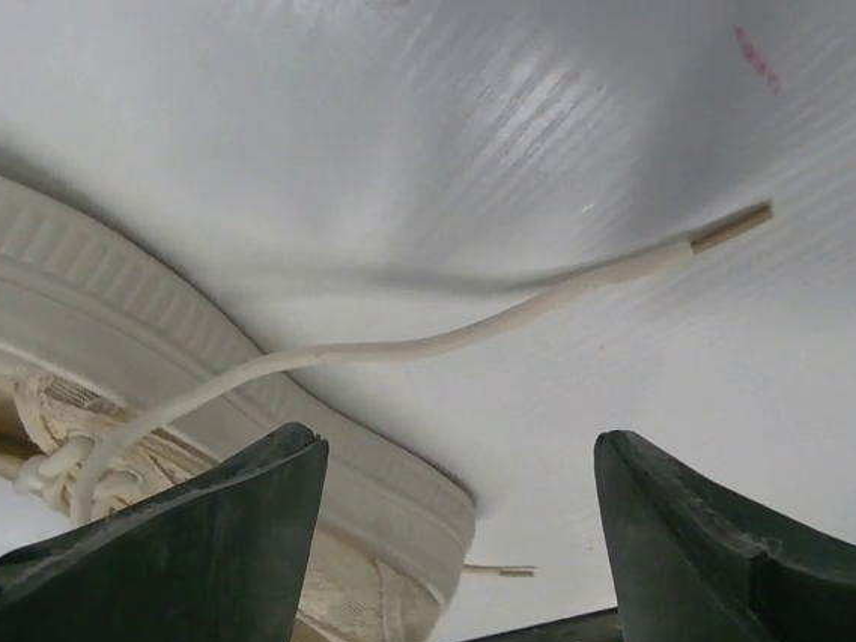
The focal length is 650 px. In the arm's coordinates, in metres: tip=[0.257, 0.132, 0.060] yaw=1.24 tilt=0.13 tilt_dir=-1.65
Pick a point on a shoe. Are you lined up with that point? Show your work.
Shoe: pixel (24, 331)
Going straight down, the gripper lands at: (482, 285)
Gap right in the picture ≈ -0.106 m
Gap up in the picture ≈ 0.011 m (measured parallel to the ground, though from here the point appears below the landing spot)
Picture right, in the arm's axes = (cos(yaw), sin(yaw)) = (cos(1.24), sin(1.24)) = (0.325, 0.946)
Picture up, in the arm's axes = (-sin(yaw), cos(yaw)) = (-0.946, 0.325)
Move = gap right · picture right + gap up · picture up = -0.106 · (0.325, 0.946) + 0.011 · (-0.946, 0.325) = (-0.045, -0.097) m
Target = tip + move = (0.257, 0.132) + (-0.045, -0.097) = (0.212, 0.035) m
Distance to move = √((-0.045)² + (-0.097)²) = 0.107 m
Lined up (within 0.02 m)? 0.107 ≥ 0.02, so no
